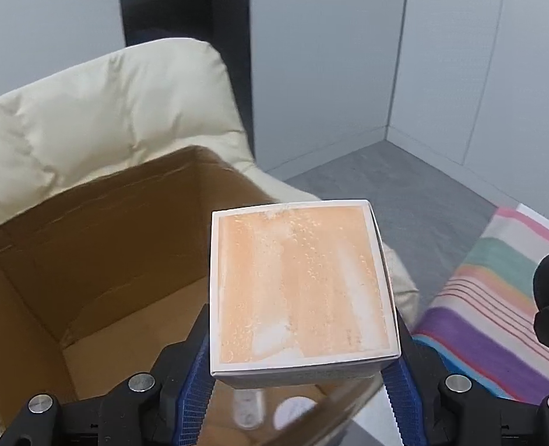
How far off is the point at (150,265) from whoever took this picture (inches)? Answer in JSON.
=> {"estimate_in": 17.8}
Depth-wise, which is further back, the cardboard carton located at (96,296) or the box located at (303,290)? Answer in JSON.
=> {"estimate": "cardboard carton"}
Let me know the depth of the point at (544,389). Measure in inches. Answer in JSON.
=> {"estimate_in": 12.3}
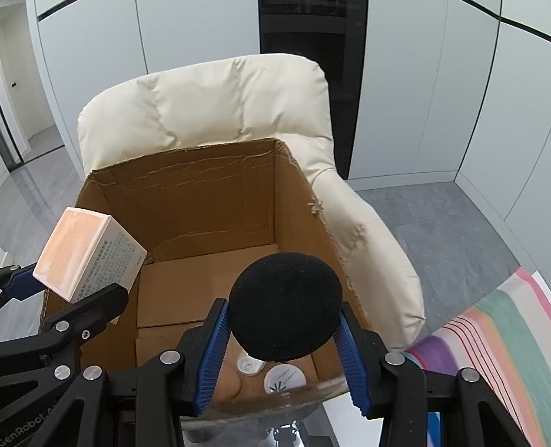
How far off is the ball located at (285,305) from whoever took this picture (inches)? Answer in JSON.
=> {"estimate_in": 4.2}
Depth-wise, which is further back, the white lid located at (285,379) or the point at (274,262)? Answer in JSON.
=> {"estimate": "white lid located at (285,379)"}
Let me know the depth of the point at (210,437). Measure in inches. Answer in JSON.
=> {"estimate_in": 21.4}
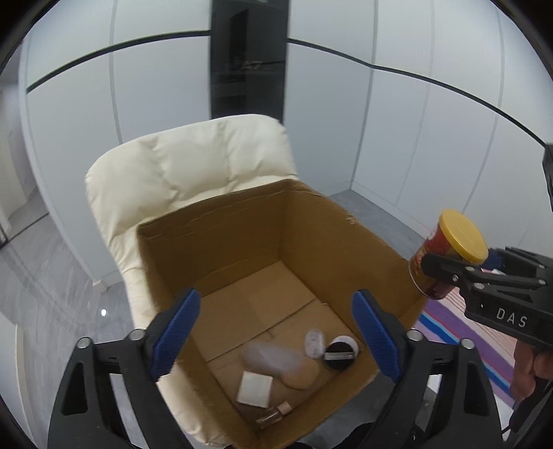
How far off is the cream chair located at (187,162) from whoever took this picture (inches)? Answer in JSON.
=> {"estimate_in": 16.6}
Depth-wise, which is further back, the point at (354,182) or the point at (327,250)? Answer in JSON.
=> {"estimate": "point at (354,182)"}
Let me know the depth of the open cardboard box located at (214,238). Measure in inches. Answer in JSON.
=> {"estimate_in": 13.9}
